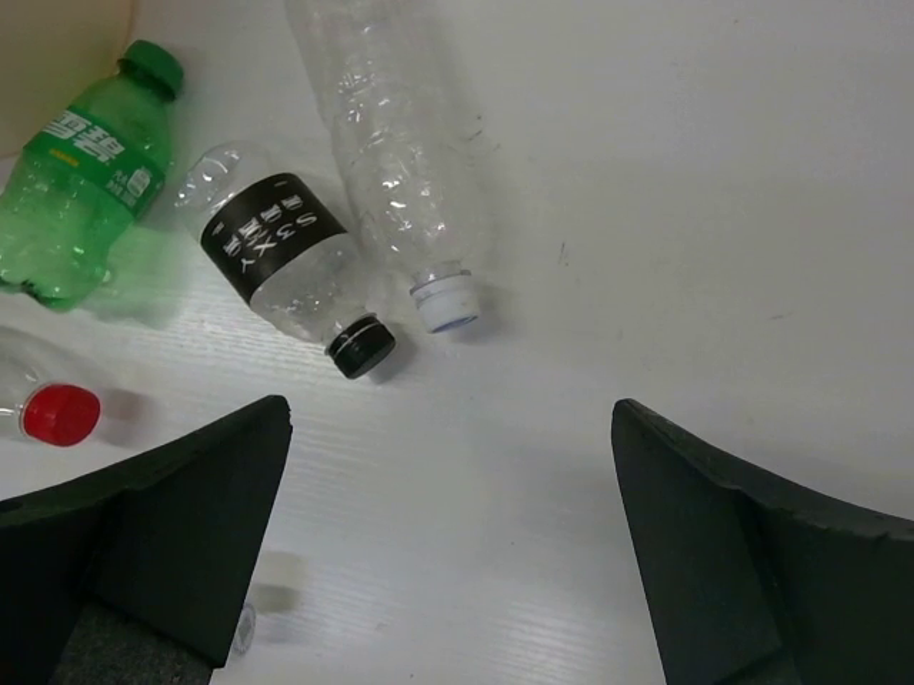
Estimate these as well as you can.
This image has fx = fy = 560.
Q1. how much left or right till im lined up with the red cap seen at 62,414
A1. left: 20.5cm

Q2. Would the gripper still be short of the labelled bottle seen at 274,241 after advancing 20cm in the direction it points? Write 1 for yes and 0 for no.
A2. 0

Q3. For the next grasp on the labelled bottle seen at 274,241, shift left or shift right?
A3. left

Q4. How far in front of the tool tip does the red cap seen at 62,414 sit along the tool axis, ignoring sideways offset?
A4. about 7.1cm

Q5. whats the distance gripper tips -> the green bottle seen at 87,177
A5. about 25.6cm

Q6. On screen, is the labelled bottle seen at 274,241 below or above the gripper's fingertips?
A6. above

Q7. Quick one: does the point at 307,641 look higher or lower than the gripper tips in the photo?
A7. lower

